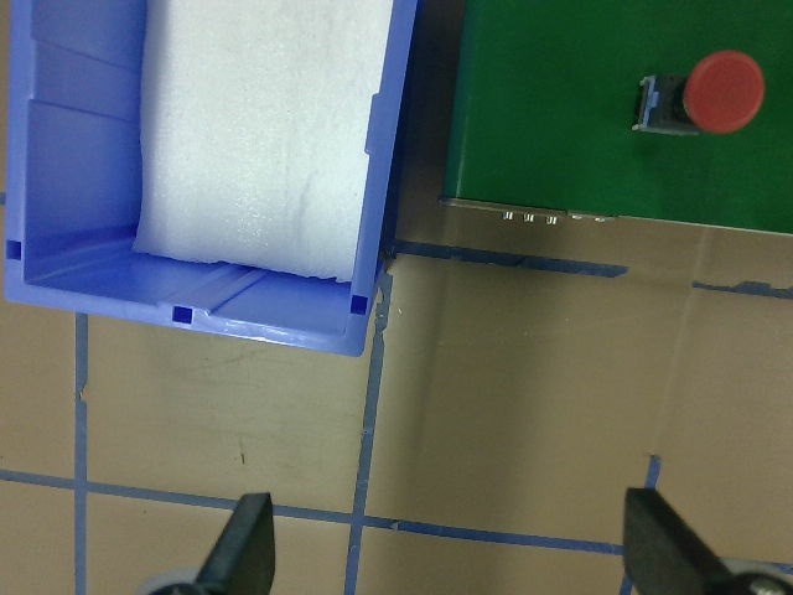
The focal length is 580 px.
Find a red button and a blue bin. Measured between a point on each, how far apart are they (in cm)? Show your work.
Red button: at (725, 86), depth ≈ 29.8 cm
Blue bin: at (72, 201), depth ≈ 35.7 cm
Difference in the image plane ≈ 37.4 cm
Depth difference = 35.7 − 29.8 = 5.9 cm
Straight-line distance = √(difference in the image plane² + depth difference²) = √(37.4² + 5.9²) = 37.9 cm
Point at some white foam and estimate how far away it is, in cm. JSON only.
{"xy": [257, 89], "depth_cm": 40.4}
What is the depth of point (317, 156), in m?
0.41
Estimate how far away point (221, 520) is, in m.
0.52
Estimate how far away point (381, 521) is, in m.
0.51
